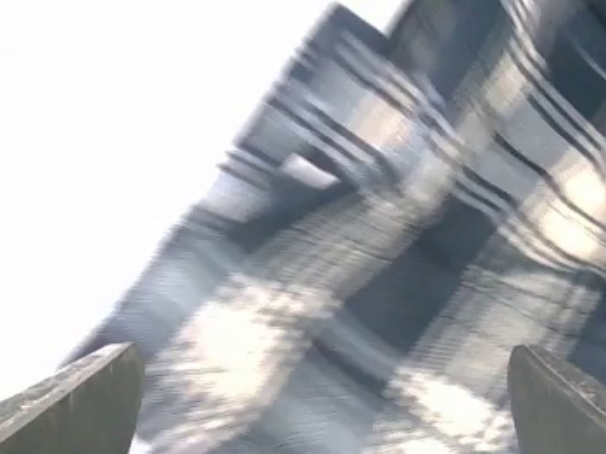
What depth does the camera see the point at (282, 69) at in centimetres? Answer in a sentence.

The point at (282, 69) sits about 30.6 centimeters away.

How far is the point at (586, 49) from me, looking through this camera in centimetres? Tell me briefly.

Roughly 29.4 centimeters.

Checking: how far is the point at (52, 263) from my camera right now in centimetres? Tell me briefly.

Estimated at 30.0 centimeters.

